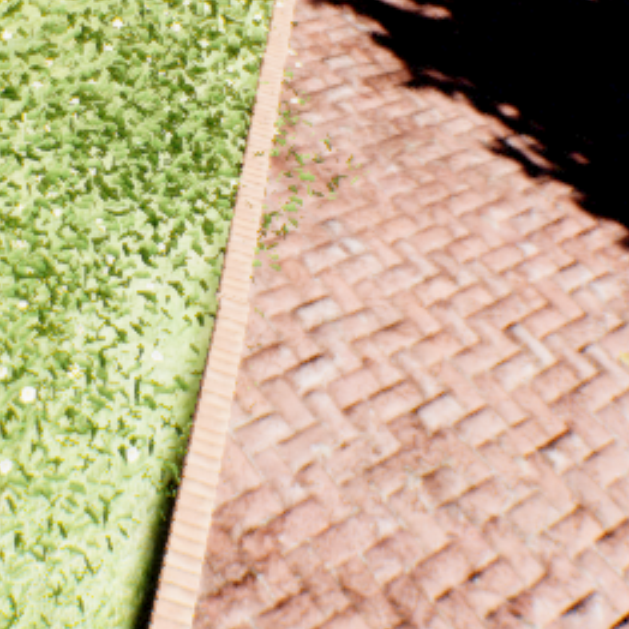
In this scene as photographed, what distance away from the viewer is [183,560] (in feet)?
13.0

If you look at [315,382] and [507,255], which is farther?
[507,255]

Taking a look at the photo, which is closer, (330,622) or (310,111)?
(330,622)

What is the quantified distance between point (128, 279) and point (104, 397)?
741 millimetres

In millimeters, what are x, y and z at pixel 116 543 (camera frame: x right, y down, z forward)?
(-1010, 1110, 4024)

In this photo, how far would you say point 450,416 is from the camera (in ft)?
16.4

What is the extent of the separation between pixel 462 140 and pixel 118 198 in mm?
2945

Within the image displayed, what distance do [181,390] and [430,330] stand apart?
170 centimetres

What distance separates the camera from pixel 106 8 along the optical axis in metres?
6.01

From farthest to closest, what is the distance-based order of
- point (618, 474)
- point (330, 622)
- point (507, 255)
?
1. point (507, 255)
2. point (618, 474)
3. point (330, 622)

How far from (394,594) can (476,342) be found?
1694 millimetres

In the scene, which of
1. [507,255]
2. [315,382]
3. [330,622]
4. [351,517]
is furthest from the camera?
[507,255]

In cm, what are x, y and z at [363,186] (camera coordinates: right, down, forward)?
(34, -97, 581)

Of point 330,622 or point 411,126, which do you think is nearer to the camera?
point 330,622

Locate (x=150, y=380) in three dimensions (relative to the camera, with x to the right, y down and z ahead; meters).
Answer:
(-0.94, 0.36, 4.42)

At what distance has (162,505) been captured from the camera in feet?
13.8

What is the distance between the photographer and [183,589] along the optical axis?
3.91 meters

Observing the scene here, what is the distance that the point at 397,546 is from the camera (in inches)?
176

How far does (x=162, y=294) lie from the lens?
4.78 meters

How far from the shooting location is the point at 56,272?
4.49 metres

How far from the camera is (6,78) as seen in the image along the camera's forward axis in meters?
5.21

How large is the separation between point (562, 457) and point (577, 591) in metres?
0.72

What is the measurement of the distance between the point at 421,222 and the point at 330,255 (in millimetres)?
830
